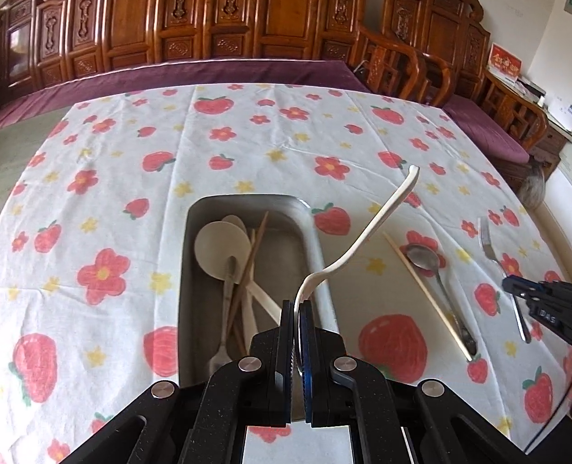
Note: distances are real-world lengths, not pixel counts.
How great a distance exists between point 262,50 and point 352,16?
447 millimetres

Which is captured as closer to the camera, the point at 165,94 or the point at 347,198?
the point at 347,198

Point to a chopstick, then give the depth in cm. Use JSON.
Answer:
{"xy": [426, 292], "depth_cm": 29.2}

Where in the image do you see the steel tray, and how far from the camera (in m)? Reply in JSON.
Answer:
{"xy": [247, 207], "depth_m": 0.293}

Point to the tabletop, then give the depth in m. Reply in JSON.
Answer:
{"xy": [115, 185], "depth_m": 0.346}

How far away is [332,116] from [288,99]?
4.17 inches

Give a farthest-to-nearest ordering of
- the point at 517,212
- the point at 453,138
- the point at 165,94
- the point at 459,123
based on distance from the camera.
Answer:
1. the point at 459,123
2. the point at 453,138
3. the point at 165,94
4. the point at 517,212

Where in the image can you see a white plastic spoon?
[361,239]

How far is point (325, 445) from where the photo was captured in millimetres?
187

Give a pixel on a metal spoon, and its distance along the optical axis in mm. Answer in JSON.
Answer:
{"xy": [430, 267], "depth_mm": 307}

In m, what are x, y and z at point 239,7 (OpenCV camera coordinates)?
(-0.206, -0.959, 0.901)

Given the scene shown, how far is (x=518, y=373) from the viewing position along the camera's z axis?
229 mm

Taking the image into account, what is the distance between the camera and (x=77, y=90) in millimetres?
806

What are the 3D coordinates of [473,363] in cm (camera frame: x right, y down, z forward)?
(21.2, 14.8, 24.0)

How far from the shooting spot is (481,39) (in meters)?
1.009

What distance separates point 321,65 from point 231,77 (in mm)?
416

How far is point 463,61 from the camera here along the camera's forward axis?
1105 mm

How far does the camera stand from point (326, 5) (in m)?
0.931

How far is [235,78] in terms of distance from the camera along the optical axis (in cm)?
87.3

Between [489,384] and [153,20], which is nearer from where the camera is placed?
[489,384]

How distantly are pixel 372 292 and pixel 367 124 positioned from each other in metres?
0.377

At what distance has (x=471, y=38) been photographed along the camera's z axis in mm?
1015
